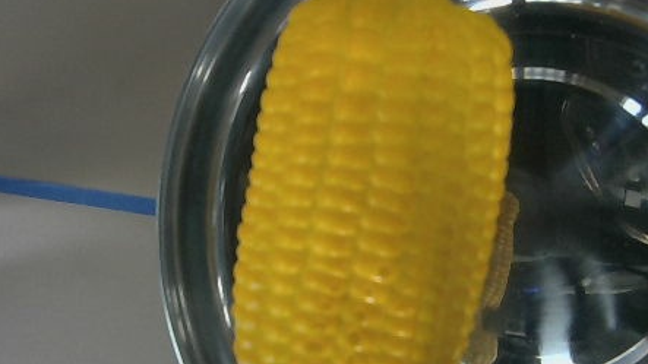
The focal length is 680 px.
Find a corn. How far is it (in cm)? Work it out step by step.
Location: (373, 193)
Endpoints: (239, 237), (483, 281)
Size in the image = √((483 - 239)² + (281 - 237)²) = 248 px
Physical size ≈ 5.1 cm
Depth = focal length · physical size / size in the image = 680 · 5.1 / 248 = 14.0 cm
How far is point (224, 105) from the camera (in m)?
0.24
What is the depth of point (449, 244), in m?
0.13
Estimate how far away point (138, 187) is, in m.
0.39
